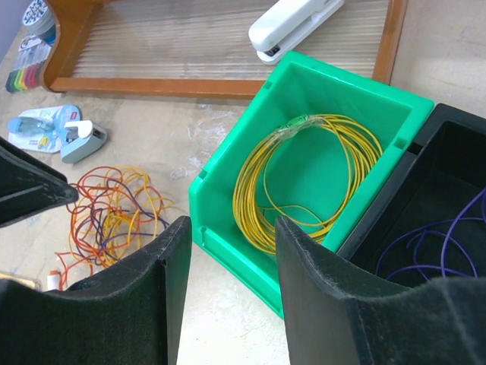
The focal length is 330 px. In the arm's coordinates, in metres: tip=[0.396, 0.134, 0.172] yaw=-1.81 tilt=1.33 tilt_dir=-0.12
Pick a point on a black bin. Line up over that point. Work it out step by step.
Black bin: at (468, 155)
Going straight down, the gripper lands at: (312, 272)
Error right in the image ≈ 0.121 m
Error up in the image ≈ 0.060 m
Image right, in the arm's axes = (cos(yaw), sin(yaw)) = (cos(-1.81), sin(-1.81)) = (-0.237, -0.972)
Image up, in the arm's axes = (-sin(yaw), cos(yaw)) = (0.972, -0.237)
Move = error right * image right + error up * image up = 0.121 * (-0.237, -0.972) + 0.060 * (0.972, -0.237) = (0.030, -0.132) m
New position = tip + move = (0.396, 0.134) + (0.030, -0.132) = (0.426, 0.002) m
Length of the move = sqrt(0.030^2 + (-0.132)^2) = 0.135 m
Already lined up (within 0.02 m)? 0.135 >= 0.02, so no
